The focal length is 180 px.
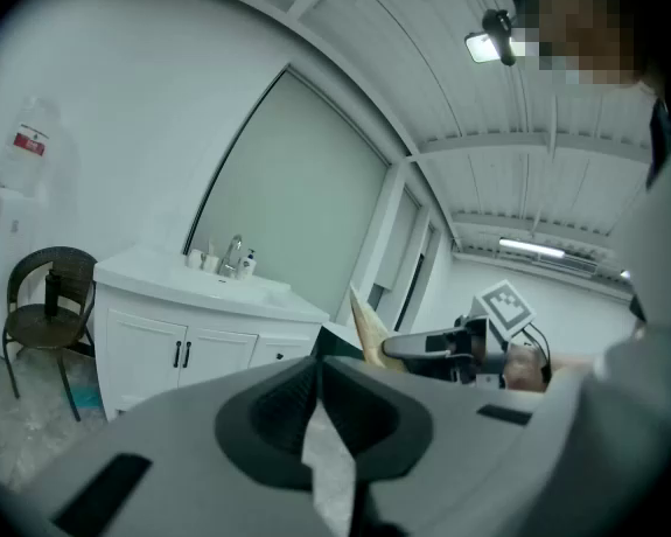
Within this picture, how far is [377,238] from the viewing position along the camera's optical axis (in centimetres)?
188.8

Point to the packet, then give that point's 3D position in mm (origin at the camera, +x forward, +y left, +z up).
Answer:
(365, 321), at (241, -43, -75)

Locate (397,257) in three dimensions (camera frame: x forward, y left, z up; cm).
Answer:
(253.2, -91.0, 16.3)

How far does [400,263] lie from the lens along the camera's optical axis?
2.632m

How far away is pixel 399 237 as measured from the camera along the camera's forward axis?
2.477m

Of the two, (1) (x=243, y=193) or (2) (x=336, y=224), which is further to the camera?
(2) (x=336, y=224)

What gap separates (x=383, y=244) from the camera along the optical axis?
1963 mm

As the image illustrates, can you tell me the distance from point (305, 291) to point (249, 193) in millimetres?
928

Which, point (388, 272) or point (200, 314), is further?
point (388, 272)

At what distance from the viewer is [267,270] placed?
1279 mm

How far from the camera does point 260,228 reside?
3.885ft

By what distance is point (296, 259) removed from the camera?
143.7 cm

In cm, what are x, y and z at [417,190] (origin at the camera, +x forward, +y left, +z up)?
(239.4, -122.1, 114.8)

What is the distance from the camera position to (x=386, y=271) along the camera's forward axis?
7.902ft

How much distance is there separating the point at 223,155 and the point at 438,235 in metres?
3.589

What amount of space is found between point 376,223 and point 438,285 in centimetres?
257.0

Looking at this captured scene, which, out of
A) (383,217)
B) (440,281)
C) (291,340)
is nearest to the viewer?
(291,340)

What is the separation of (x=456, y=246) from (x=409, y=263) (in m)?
2.386
